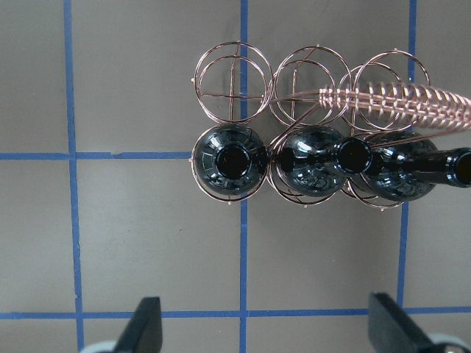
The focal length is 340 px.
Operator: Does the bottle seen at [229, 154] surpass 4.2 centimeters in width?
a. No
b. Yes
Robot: b
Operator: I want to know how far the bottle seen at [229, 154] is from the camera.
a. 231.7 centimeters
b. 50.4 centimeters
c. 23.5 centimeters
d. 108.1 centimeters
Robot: c
